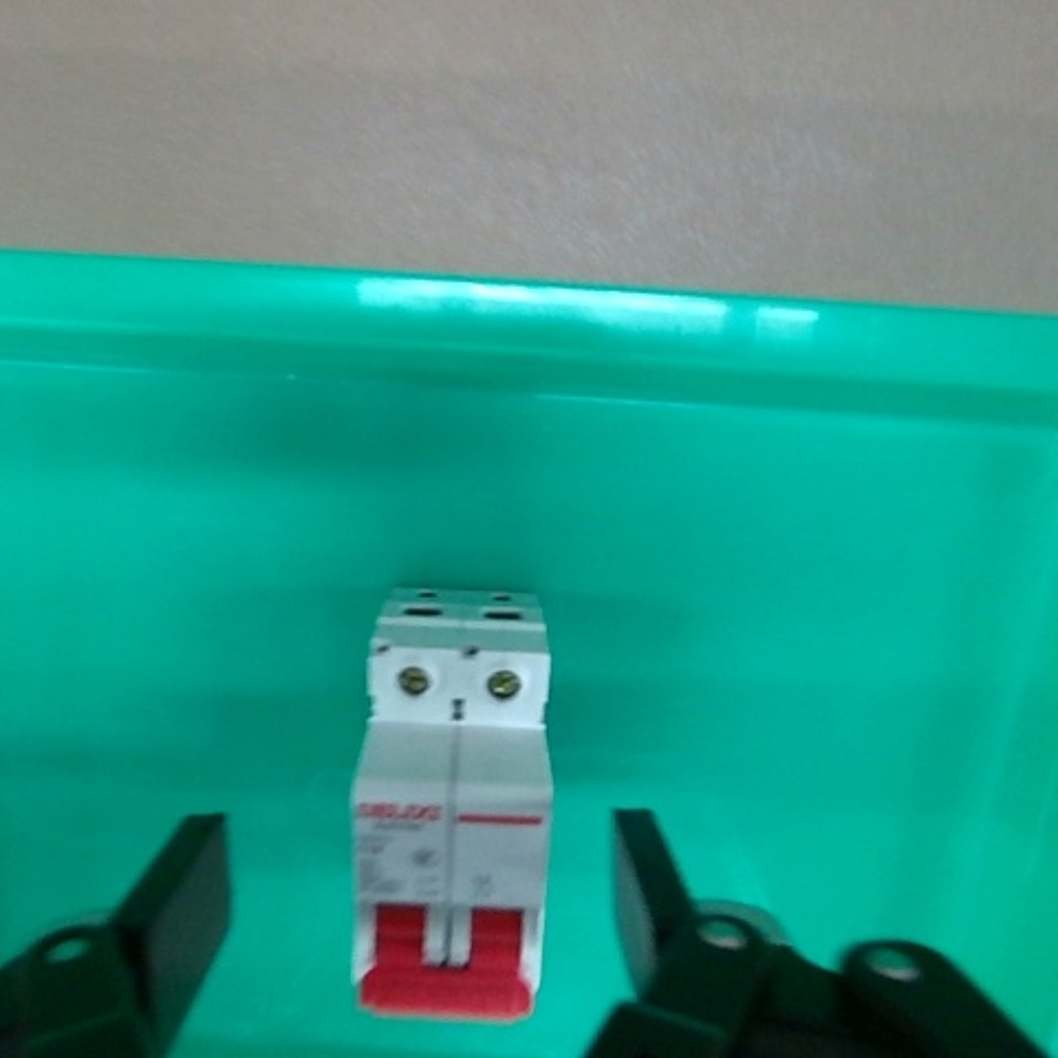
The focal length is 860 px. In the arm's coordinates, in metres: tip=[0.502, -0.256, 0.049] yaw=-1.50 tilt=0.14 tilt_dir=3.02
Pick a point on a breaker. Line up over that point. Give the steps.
Breaker: at (450, 803)
Going straight down, the gripper lands at: (418, 842)
Offset right in the image ≈ 0.007 m
Offset up in the image ≈ 0.014 m
Image right, in the arm's axes = (cos(yaw), sin(yaw)) = (cos(-1.50), sin(-1.50)) = (0.071, -0.997)
Image up, in the arm's axes = (-sin(yaw), cos(yaw)) = (0.997, 0.071)
Move = offset right · image right + offset up · image up = 0.007 · (0.071, -0.997) + 0.014 · (0.997, 0.071) = (0.014, -0.006) m
Goal = tip + move = (0.502, -0.256) + (0.014, -0.006) = (0.516, -0.262) m
Length of the move = √(0.014² + (-0.006)²) = 0.015 m
Lined up before the move (within 0.02 m)? 0.015 < 0.02, so yes
